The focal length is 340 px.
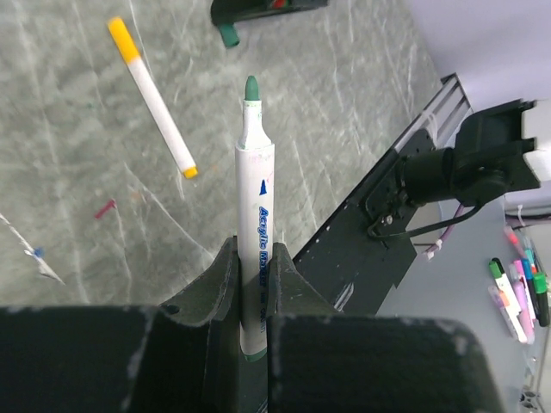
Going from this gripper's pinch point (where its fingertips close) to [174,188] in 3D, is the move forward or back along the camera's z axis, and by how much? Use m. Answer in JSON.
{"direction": "forward", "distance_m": 0.105}

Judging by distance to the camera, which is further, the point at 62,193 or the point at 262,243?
the point at 62,193

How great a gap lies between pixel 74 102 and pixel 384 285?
13.50 inches

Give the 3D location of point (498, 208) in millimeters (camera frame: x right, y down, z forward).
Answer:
(420, 0, 627)

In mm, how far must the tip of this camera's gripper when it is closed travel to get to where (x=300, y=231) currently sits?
178

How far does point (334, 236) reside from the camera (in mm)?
350

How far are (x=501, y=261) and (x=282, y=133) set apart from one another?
512 mm

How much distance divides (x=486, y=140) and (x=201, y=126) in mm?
269

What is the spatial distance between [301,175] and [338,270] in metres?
0.104

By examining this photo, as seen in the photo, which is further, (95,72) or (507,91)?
(507,91)

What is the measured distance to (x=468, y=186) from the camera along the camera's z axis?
33.6 cm

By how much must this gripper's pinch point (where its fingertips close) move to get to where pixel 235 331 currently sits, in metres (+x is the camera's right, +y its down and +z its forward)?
(-0.006, 0.019, -0.049)

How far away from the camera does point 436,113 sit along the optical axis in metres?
0.532

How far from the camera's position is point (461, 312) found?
0.486 meters

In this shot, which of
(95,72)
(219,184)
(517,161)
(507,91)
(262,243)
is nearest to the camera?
(262,243)

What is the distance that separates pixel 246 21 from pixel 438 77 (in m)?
0.387

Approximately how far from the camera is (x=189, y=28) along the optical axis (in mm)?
282

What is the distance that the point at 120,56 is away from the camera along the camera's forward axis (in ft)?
0.799

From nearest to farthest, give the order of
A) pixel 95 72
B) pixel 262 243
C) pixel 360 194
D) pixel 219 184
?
1. pixel 262 243
2. pixel 95 72
3. pixel 219 184
4. pixel 360 194

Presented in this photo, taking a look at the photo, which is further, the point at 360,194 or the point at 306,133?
the point at 360,194

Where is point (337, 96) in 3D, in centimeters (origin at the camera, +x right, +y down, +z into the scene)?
(7.2, -12.9, 38.7)

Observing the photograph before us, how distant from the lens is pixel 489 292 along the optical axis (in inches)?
21.74

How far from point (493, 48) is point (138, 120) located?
0.575m

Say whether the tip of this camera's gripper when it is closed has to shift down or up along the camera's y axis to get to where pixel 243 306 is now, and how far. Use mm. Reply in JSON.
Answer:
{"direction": "down", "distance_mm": 19}

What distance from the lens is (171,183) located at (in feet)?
0.833

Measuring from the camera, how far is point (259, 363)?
274 millimetres

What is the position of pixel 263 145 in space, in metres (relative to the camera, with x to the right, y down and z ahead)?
(-0.003, -0.019, 0.101)
